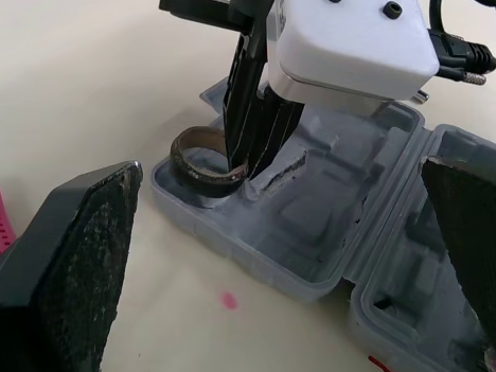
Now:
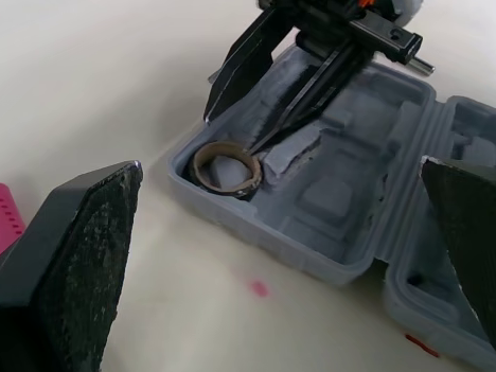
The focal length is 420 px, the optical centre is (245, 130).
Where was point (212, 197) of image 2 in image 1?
[191, 209]
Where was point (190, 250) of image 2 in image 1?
[165, 259]
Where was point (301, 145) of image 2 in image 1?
[284, 164]
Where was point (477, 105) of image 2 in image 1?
[465, 134]
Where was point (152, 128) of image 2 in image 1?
[143, 140]
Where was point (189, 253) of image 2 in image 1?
[164, 262]
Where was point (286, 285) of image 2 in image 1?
[255, 299]
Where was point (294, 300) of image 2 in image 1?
[261, 314]
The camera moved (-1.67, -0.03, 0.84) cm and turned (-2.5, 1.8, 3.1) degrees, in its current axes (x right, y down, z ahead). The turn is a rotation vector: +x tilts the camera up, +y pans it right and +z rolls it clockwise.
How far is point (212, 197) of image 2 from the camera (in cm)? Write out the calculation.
Same point in image 1: (191, 209)
Lens distortion: small
With the camera's turn undone = (191, 209) rotated by (2.5, -1.8, -3.1) degrees = (182, 194)
Disparity in x = 182 - 212 = -30 px
Pixels from centre = 182 - 245 = -63 px
Depth = (focal length × move right - pixels from centre × move ahead) / disparity = (420 × (-1.67) - (-63) × 0.84) / (-30) = (-701.4 - (-52.92)) / (-30) = -648.48 / (-30) = 21.6 cm
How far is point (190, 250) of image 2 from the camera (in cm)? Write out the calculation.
Same point in image 1: (165, 259)
Lens distortion: small
With the camera's turn undone = (165, 259) rotated by (2.5, -1.8, -3.1) degrees = (159, 244)
Disparity in x = 159 - 190 = -31 px
Pixels from centre = 159 - 245 = -86 px
Depth = (focal length × move right - pixels from centre × move ahead) / disparity = (420 × (-1.67) - (-86) × 0.84) / (-31) = (-701.4 - (-72.24)) / (-31) = -629.16 / (-31) = 20.3 cm
